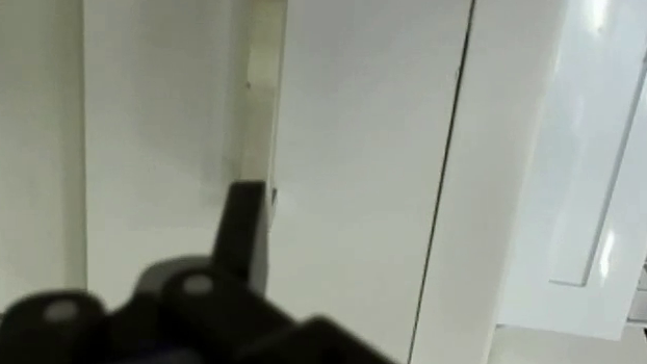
Q: Could you estimate how far the spot at (514, 158) is from the camera?
A: ~337 mm.
Q: please estimate depth for the spot at (67, 77)
A: ~364 mm.
Q: what depth is the spot at (275, 67) at
A: ~301 mm.
